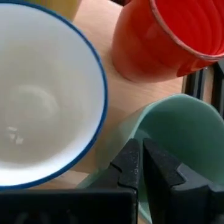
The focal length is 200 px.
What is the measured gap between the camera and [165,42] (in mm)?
132

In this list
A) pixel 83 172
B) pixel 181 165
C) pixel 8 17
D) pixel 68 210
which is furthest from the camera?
pixel 83 172

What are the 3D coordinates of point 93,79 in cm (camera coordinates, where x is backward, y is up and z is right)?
(-10.8, 1.7, -1.0)

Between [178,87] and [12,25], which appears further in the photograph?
[178,87]

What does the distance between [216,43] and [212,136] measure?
0.079m

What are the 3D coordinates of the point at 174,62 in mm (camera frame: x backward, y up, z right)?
(-146, 36, 46)

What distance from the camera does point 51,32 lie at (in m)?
0.107

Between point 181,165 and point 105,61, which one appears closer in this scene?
point 181,165

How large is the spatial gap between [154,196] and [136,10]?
124mm

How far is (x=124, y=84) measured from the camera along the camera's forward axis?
227mm

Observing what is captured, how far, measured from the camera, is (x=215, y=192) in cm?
3.6

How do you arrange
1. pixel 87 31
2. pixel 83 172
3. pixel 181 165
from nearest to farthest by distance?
pixel 181 165, pixel 87 31, pixel 83 172

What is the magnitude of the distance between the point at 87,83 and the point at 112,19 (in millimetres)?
152

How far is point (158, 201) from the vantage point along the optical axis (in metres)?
0.071

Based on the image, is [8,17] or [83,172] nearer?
[8,17]

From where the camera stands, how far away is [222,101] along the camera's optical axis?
31.2 cm

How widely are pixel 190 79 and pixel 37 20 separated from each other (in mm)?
260

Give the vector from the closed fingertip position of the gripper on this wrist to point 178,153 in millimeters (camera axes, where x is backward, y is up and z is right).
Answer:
(-86, -22, 49)

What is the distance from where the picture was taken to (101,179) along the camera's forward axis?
63mm

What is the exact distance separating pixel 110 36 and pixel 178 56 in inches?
4.49

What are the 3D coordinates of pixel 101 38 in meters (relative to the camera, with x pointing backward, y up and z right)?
(-0.226, 0.082, -0.011)

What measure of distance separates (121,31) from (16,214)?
0.530 feet

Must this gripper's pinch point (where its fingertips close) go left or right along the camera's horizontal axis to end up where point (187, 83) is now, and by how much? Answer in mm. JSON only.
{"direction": "right", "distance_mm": 102}

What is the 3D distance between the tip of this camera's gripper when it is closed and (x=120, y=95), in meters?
0.120

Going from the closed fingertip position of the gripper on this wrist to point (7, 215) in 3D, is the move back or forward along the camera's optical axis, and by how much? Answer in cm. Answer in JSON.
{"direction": "back", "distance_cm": 7.1}

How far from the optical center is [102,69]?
105 mm

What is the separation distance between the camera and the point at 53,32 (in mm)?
107
